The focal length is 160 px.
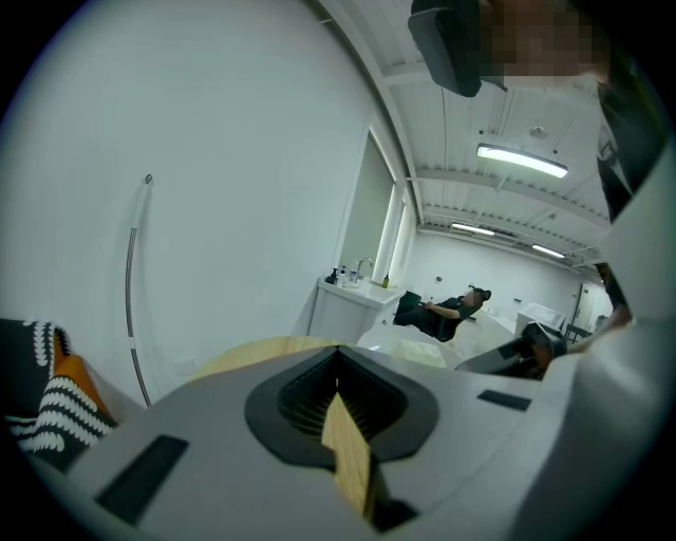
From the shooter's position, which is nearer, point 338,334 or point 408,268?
point 338,334

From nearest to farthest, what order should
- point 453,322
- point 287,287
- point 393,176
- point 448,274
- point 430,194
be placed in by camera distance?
point 287,287, point 453,322, point 393,176, point 430,194, point 448,274

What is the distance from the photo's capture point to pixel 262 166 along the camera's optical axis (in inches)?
21.96

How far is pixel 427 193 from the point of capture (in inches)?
117.36

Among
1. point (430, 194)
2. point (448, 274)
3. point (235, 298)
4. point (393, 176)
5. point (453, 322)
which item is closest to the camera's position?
point (235, 298)

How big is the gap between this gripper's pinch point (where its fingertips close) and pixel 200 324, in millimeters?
695

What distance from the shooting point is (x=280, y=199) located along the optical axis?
675 millimetres

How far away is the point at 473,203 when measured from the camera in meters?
2.636

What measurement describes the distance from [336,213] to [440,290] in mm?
4024

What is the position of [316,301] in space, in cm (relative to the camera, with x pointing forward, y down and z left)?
(104.6, 20.1, 13.7)

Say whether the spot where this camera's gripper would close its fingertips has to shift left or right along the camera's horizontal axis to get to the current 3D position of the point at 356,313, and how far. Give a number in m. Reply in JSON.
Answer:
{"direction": "right", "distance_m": 0.106}

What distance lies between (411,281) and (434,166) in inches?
114.68

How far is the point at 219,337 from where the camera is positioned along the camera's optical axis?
22.74 inches

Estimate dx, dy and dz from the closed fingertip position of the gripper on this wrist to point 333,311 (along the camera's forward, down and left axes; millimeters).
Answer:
(876, 196, 31)

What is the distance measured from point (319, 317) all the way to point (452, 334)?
151.7 centimetres

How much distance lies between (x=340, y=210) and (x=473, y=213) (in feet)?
12.786

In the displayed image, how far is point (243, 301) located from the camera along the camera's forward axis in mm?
647

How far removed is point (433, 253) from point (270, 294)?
4.344 m

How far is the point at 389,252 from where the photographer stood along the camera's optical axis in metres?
2.486

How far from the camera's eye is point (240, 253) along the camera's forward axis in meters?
0.591

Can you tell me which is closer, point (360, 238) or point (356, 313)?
point (356, 313)

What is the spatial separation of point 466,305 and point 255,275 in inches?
78.66

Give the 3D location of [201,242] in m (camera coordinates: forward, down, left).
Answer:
(0.458, -0.103, 0.477)

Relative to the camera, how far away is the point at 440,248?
12.552 ft

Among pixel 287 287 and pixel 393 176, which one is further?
pixel 393 176

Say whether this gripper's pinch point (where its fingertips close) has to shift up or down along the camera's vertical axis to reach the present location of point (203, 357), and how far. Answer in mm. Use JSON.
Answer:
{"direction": "down", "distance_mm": 321}

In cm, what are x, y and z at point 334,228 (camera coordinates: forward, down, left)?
(106.8, -29.3, 1.8)
